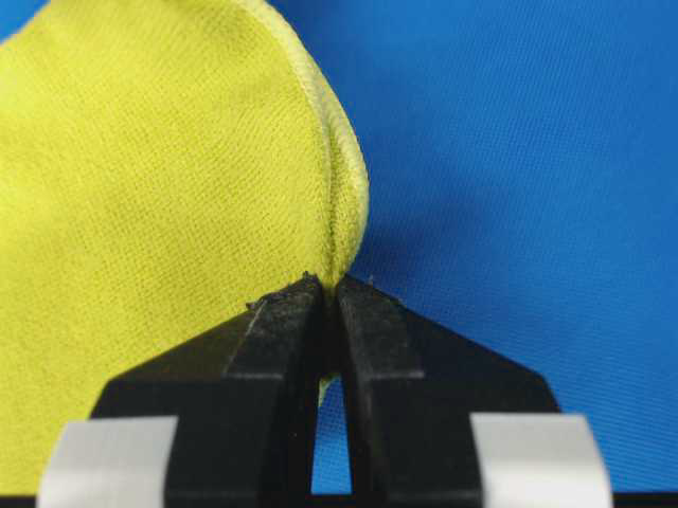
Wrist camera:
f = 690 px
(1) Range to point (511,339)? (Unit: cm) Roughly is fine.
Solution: Maybe 20 centimeters.
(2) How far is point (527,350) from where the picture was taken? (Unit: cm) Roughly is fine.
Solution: Roughly 20 centimeters from the viewpoint.
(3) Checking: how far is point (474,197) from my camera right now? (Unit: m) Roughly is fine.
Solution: That's 0.21 meters.
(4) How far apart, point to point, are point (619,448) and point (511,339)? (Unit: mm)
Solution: That's roughly 43 millimeters.
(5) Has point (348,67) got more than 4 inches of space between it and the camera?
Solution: Yep
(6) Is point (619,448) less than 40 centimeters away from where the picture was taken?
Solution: Yep
